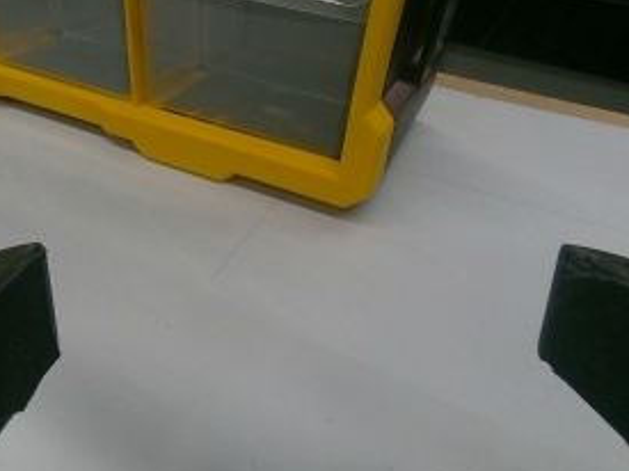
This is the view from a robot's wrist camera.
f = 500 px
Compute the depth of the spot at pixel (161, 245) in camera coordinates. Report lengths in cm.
The spot at pixel (161, 245) sits about 21.7 cm away.
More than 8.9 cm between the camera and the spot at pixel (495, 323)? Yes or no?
Yes
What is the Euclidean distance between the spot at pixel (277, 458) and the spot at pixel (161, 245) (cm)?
roughly 10.9 cm
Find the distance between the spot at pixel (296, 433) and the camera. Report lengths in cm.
Maybe 15.6 cm.
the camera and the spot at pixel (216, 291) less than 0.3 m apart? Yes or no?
Yes
